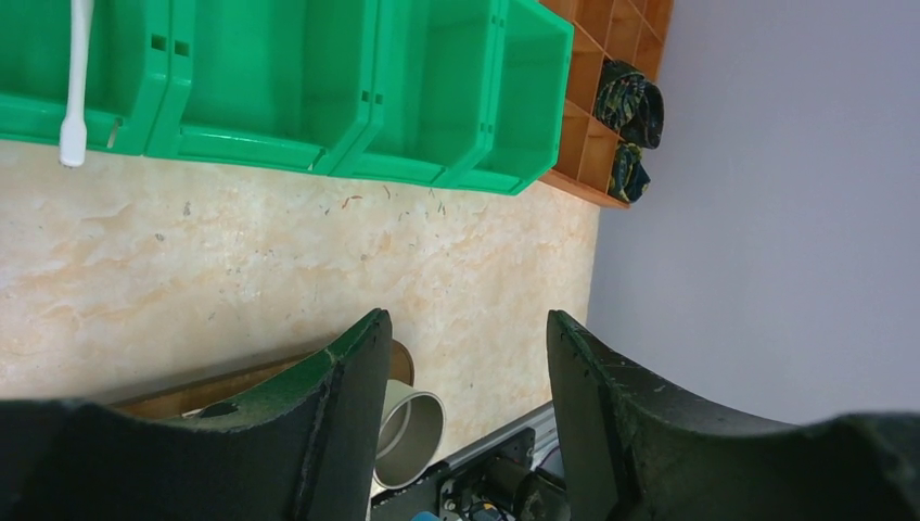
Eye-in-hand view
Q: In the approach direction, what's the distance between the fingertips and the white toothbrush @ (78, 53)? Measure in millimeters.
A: 150 mm
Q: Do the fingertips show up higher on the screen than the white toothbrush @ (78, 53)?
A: no
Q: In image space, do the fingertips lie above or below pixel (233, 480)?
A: above
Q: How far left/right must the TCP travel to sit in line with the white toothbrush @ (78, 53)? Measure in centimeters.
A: left by 19.8 cm
